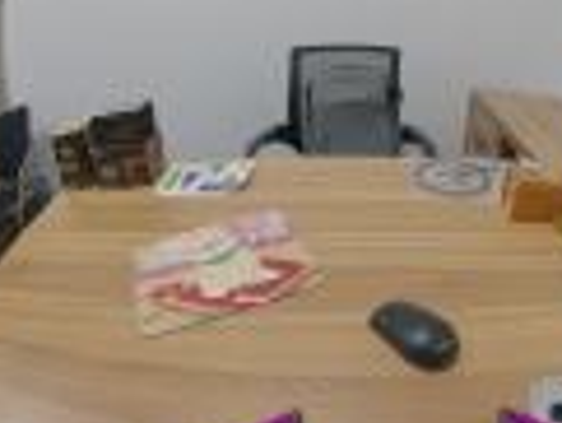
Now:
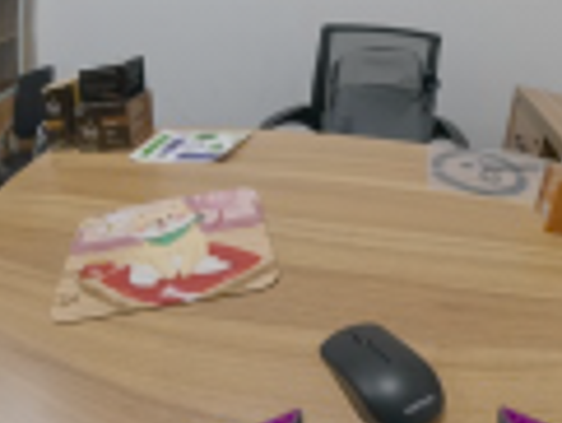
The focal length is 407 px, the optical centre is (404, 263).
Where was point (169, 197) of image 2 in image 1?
[208, 224]
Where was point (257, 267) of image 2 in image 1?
[305, 272]
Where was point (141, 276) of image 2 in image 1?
[211, 290]
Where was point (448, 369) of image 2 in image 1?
[456, 324]
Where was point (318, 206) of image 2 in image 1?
[335, 221]
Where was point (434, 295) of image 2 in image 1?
[436, 277]
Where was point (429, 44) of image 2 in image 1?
[390, 57]
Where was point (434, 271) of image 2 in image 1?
[433, 260]
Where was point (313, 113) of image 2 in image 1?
[291, 132]
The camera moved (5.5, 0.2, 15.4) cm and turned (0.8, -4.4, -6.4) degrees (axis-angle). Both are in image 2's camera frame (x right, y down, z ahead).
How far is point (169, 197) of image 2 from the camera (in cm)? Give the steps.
Same point in image 1: (208, 224)
Lens distortion: too large to triangulate
Depth by eye ~ 48.6 cm
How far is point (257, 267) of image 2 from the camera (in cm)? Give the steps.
Same point in image 1: (305, 272)
Lens distortion: too large to triangulate
Depth by eye ~ 39.3 cm
